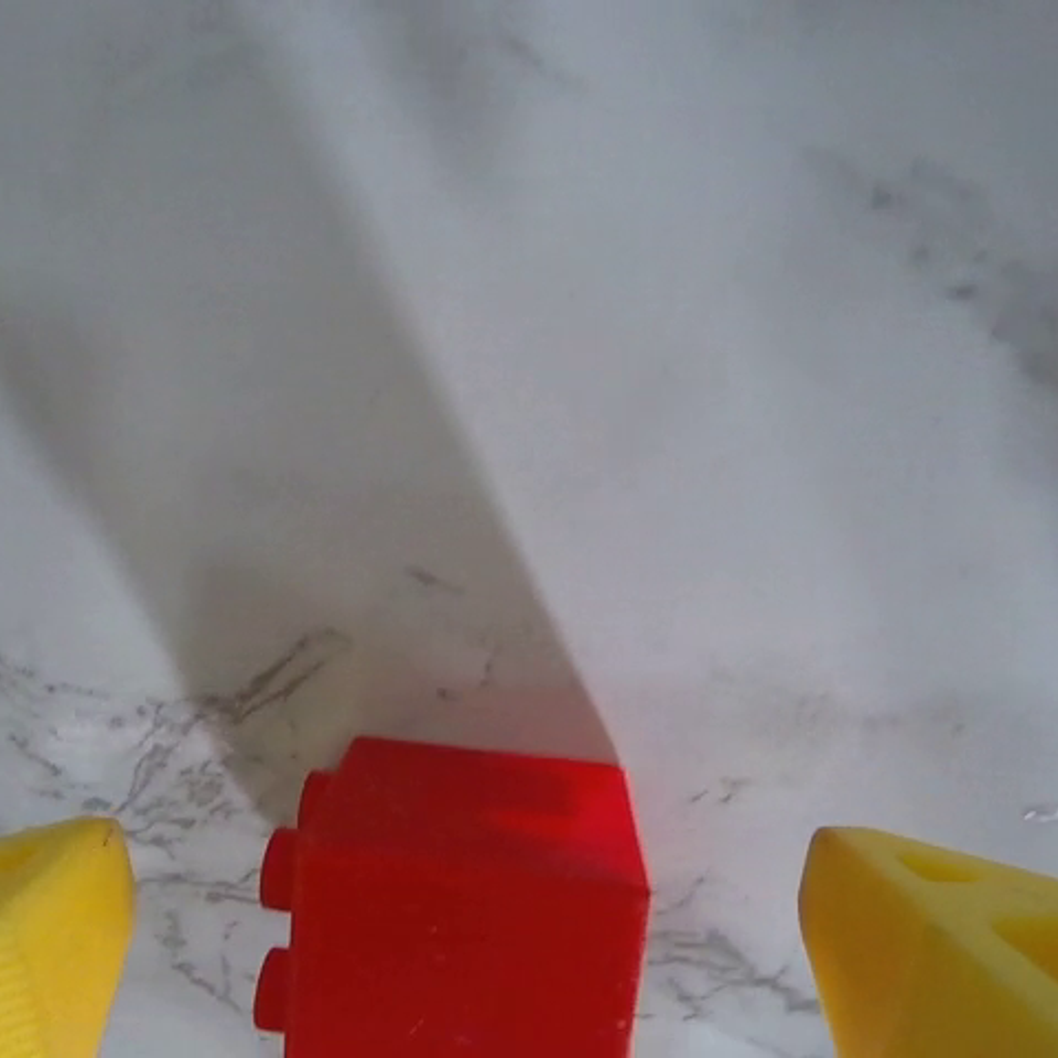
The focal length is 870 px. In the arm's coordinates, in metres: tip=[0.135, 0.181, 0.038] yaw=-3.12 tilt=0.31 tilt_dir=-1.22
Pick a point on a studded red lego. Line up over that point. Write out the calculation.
Studded red lego: at (459, 887)
Going straight down, the gripper lands at: (468, 870)
Error right in the picture ≈ -0.001 m
Error up in the picture ≈ -0.001 m
Picture right, in the arm's axes = (cos(yaw), sin(yaw)) = (cos(-3.12), sin(-3.12)) = (-1.000, -0.022)
Picture up, in the arm's axes = (-sin(yaw), cos(yaw)) = (0.022, -1.000)
Move = error right · picture right + error up · picture up = -0.001 · (-1.000, -0.022) + (-0.001) · (0.022, -1.000) = (0.001, 0.001) m
Goal = tip + move = (0.135, 0.181) + (0.001, 0.001) = (0.136, 0.182) m
Distance to move = √(0.001² + 0.001²) = 0.001 m
Lined up before the move (within 0.02 m)? 0.001 < 0.02, so yes
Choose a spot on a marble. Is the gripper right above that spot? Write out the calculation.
Marble: at (651, 384)
Going straight down, the gripper lands at: (468, 870)
Error right in the picture ≈ 0.020 m
Error up in the picture ≈ 0.053 m
Picture right, in the arm's axes = (cos(yaw), sin(yaw)) = (cos(-3.12), sin(-3.12)) = (-1.000, -0.022)
Picture up, in the arm's axes = (-sin(yaw), cos(yaw)) = (0.022, -1.000)
Move = error right · picture right + error up · picture up = 0.020 · (-1.000, -0.022) + 0.053 · (0.022, -1.000) = (-0.019, -0.053) m
Goal = tip + move = (0.135, 0.181) + (-0.019, -0.053) = (0.116, 0.128) m
Distance to move = √((-0.019)² + (-0.053)²) = 0.056 m
Lined up (within 0.02 m)? 0.056 ≥ 0.02, so no
